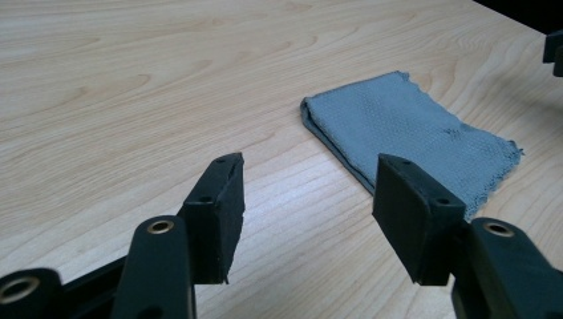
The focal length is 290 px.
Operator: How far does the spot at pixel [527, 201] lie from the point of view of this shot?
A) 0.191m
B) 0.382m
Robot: A)
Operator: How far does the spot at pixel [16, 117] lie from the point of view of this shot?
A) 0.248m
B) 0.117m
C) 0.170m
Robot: C)
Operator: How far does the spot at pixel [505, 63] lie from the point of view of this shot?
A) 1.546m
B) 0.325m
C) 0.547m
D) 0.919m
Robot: B)
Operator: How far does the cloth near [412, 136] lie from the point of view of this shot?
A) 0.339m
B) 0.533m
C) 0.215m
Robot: C)
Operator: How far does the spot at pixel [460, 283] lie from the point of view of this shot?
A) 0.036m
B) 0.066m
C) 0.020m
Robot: B)
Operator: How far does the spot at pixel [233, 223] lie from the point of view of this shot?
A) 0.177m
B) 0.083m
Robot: B)
